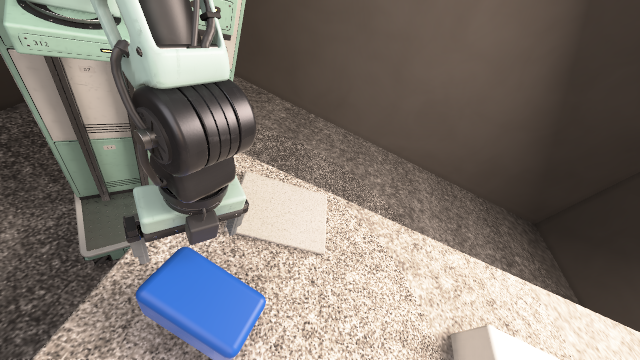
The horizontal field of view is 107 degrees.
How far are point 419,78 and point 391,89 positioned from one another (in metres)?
0.238

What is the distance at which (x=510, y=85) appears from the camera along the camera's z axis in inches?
76.15

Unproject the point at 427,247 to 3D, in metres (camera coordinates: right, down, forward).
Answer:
(0.363, 0.228, 0.805)

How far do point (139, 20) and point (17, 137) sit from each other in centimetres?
175.4

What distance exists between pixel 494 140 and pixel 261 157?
2158 mm

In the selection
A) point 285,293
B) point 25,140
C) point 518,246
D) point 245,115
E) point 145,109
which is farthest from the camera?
point 518,246

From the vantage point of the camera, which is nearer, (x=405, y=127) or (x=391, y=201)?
(x=391, y=201)

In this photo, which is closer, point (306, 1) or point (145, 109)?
point (145, 109)

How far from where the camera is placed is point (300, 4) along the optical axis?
1841 millimetres

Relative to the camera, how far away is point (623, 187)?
2257 mm

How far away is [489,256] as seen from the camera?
83.00 inches

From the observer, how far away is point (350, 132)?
250.5 centimetres

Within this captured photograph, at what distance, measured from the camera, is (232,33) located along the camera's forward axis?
28.36 inches

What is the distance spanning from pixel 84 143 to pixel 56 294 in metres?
0.605

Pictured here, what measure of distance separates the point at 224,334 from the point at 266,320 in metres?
0.145

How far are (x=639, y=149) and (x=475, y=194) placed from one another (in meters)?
1.268

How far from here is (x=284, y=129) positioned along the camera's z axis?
209.7cm

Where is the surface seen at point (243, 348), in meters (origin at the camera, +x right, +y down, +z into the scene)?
(-0.141, 0.310, 0.440)

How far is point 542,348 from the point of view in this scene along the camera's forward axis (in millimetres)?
724

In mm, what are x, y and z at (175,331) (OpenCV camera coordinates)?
(-229, 241, 379)

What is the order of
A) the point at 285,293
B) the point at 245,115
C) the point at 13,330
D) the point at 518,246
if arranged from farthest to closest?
the point at 518,246
the point at 13,330
the point at 285,293
the point at 245,115

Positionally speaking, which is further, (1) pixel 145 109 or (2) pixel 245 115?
(2) pixel 245 115

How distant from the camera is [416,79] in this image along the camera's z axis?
2039mm
